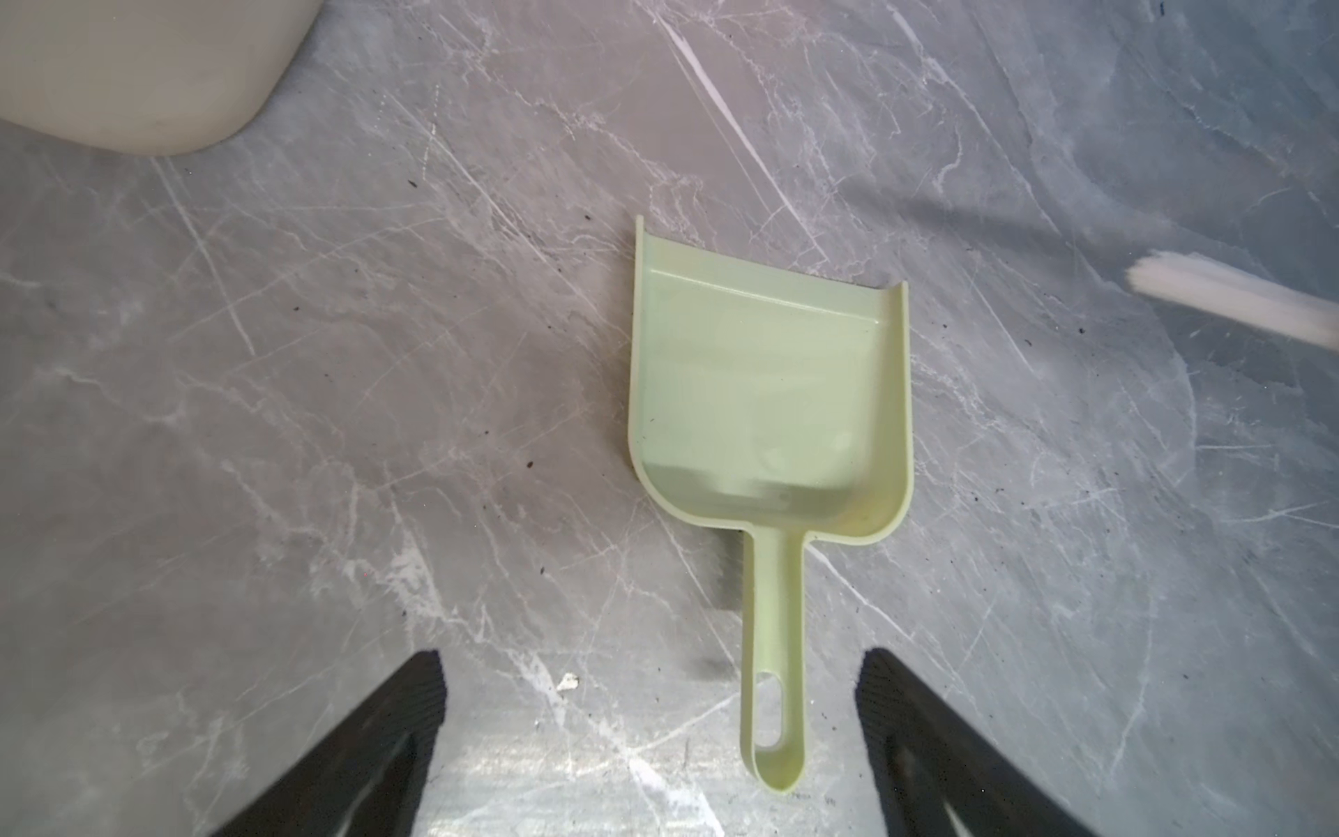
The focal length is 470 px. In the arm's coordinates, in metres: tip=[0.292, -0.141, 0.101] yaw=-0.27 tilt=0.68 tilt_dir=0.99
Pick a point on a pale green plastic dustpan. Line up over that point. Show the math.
Pale green plastic dustpan: pixel (769, 411)
Spot straight below the gripper: (593, 595)
Offset right in the picture ≈ 0.076 m
Offset up in the picture ≈ 0.070 m
Picture right, in the arm's axes = (cos(yaw), sin(yaw)) = (cos(-0.27), sin(-0.27)) = (0.964, -0.267)
Picture up, in the arm's axes = (-sin(yaw), cos(yaw)) = (0.267, 0.964)
Move = offset right · picture right + offset up · picture up = 0.076 · (0.964, -0.267) + 0.070 · (0.267, 0.964) = (0.092, 0.047) m
Target = tip + move = (0.292, -0.141) + (0.092, 0.047) = (0.384, -0.094) m
Distance to move = √(0.092² + 0.047²) = 0.103 m
Lined up before moving (within 0.02 m)? 0.103 ≥ 0.02, so no
